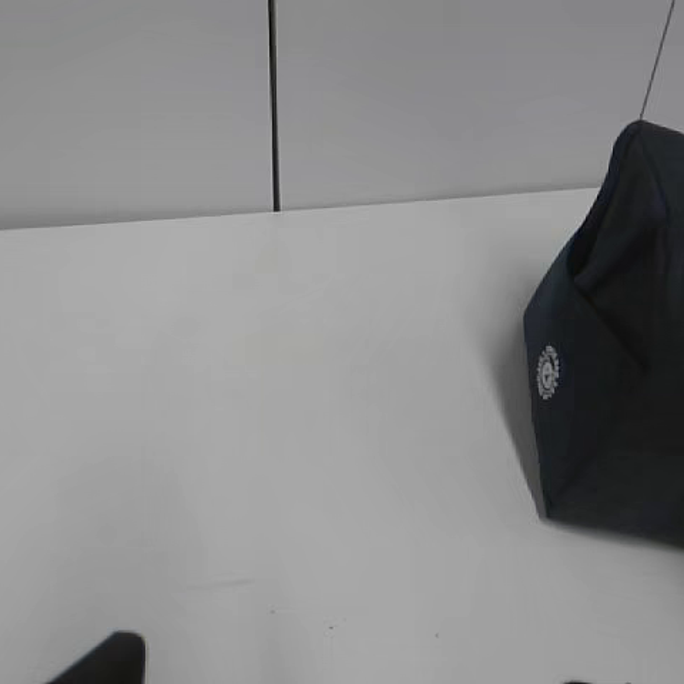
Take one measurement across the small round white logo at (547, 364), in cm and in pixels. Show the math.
True span ≈ 3.4 cm
Endpoints: (547, 345), (547, 399)
Span in pixels = 399 - 345 = 54 px
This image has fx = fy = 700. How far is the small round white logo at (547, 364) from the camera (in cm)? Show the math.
Distance = focal length × true span / span in pixels = 700 × 3.4 / 54 = 44.1 cm
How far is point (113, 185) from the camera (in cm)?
67.2
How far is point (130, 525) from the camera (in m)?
0.422
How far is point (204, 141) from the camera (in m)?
0.658
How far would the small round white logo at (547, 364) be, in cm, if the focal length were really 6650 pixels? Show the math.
Distance = focal length × true span / span in pixels = 6650 × 3.4 / 54 = 418.7 cm
